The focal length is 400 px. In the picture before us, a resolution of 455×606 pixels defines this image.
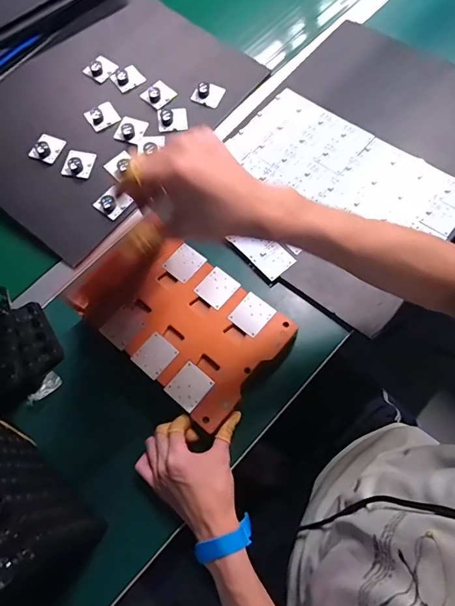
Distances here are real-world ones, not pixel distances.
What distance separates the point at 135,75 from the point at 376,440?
70.9 centimetres

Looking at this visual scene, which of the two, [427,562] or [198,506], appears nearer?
[427,562]

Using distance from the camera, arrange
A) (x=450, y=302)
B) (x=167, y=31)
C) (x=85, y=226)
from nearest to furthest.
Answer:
(x=450, y=302) < (x=85, y=226) < (x=167, y=31)

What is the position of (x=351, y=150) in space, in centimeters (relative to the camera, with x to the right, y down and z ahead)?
(19.2, -23.6, 62.7)

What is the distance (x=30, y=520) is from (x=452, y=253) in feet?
1.541

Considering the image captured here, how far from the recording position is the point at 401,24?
1.064m

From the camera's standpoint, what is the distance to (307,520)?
54.2cm

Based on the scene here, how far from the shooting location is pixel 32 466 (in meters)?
0.463

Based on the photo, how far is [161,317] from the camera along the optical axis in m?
0.532

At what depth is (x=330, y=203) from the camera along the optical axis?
0.597m

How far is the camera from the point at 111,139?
66.6 cm

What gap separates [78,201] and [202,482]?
455mm

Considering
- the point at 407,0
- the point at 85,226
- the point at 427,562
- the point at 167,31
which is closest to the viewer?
the point at 427,562

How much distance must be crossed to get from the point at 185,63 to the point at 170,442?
0.618m

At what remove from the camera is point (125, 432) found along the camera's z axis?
52.7 cm

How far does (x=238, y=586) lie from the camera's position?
409 millimetres

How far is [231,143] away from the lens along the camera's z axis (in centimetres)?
65.2

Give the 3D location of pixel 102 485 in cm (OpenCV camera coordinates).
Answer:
(-15.2, 22.1, 49.0)

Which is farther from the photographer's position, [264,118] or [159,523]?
[264,118]

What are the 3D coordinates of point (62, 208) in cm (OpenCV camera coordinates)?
(-25.7, -14.7, 63.2)

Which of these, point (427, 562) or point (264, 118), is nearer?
point (427, 562)

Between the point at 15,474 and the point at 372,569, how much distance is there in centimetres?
34.9

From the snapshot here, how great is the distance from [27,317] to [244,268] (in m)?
0.311
